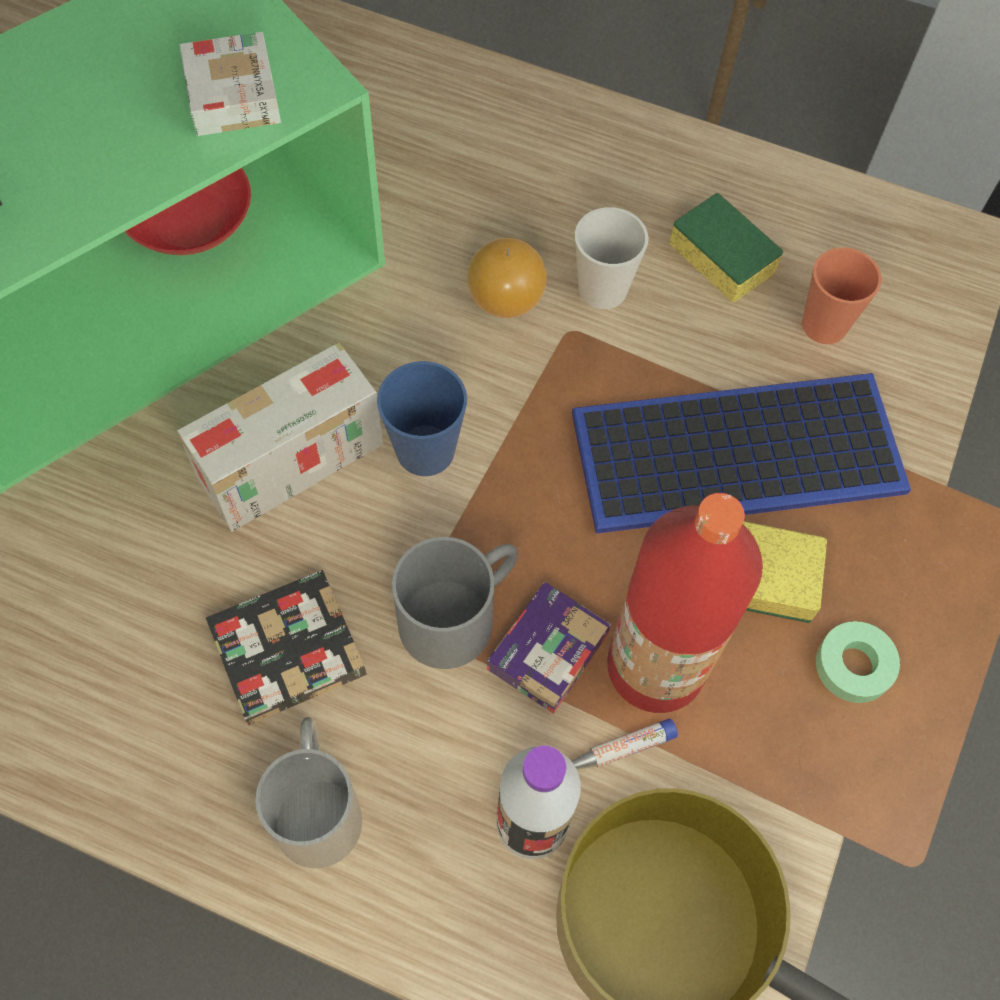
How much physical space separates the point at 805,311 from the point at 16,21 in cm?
94.8

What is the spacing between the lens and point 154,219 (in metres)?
1.28

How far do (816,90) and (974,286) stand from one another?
58.00 inches

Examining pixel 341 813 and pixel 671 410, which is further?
pixel 671 410

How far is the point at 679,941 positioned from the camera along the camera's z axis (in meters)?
0.99

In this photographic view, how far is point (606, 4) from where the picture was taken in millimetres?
2693

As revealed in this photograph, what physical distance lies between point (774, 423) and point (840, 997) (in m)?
0.53

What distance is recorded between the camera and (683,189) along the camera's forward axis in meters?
1.33

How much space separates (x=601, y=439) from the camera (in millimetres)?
1171

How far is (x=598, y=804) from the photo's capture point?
1.04m

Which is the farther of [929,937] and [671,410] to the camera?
[929,937]

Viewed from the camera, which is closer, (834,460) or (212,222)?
(834,460)

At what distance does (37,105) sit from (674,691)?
72.6 cm

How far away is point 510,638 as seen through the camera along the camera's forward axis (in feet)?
3.51

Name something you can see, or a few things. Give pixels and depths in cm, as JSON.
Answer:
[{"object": "pot", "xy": [677, 905], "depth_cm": 99.8}, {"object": "keyboard", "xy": [738, 450], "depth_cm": 116.9}]

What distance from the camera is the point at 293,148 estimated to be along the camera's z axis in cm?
128.5

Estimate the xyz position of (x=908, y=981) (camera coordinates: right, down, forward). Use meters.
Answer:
(0.604, 0.712, 1.825)

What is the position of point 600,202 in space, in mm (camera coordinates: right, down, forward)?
(107, -318, 1318)
